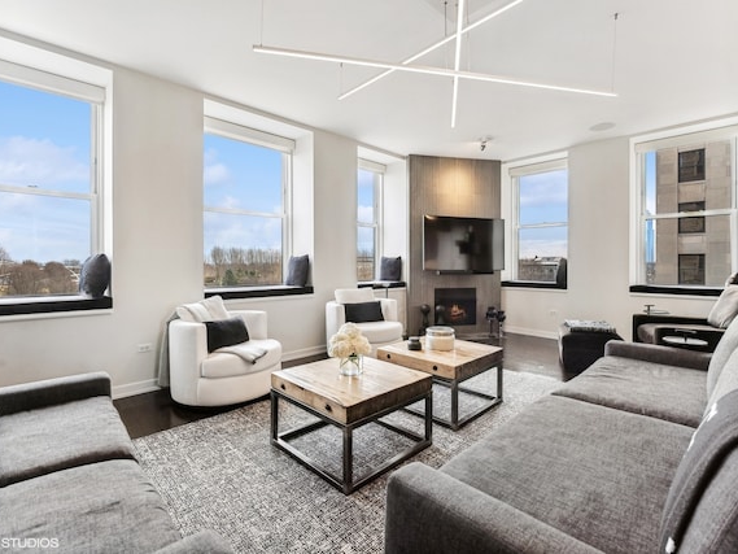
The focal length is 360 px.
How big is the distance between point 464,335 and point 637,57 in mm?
4016

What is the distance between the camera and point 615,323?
5.15 m

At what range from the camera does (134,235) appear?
3.31 m

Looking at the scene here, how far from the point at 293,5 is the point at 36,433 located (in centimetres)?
280

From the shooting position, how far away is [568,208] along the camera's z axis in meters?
5.56

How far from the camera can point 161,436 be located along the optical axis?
97.3 inches

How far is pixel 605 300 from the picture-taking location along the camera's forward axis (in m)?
5.21

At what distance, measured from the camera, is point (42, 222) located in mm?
3169

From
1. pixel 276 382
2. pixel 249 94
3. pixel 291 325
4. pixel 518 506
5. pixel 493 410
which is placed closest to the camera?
pixel 518 506

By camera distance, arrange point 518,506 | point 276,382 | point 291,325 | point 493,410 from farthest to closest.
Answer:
point 291,325
point 493,410
point 276,382
point 518,506

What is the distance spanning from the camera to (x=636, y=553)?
2.94 feet

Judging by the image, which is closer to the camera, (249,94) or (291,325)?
(249,94)

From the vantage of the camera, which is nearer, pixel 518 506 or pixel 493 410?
pixel 518 506

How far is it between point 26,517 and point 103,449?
0.39 metres

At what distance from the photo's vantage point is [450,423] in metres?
2.59

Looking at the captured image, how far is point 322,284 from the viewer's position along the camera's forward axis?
4.83m

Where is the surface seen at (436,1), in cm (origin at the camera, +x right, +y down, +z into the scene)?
(45, -183, 242)

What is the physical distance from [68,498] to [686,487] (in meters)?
1.63

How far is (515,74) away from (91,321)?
14.2 ft

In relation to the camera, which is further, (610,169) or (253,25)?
(610,169)

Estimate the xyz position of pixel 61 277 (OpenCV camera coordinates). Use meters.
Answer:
(-2.78, 0.00, 3.27)

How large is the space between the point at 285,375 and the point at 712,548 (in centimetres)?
203

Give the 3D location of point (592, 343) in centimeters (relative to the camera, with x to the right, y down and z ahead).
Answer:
(233, 69, 382)
